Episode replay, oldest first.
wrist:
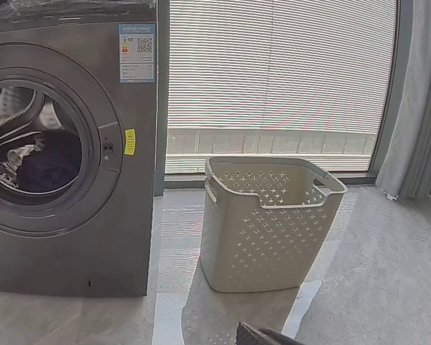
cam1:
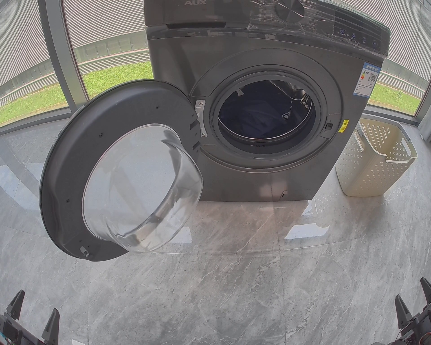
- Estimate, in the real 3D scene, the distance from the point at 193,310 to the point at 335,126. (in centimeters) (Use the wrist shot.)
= 137.7
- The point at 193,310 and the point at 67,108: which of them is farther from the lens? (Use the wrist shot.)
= point at 193,310
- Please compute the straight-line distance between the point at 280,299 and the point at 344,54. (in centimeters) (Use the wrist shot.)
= 131.6
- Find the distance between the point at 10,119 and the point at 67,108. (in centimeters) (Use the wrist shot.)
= 14.8
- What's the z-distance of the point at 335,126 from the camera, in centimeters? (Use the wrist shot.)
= 171.6
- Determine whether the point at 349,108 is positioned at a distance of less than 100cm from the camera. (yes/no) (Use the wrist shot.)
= no
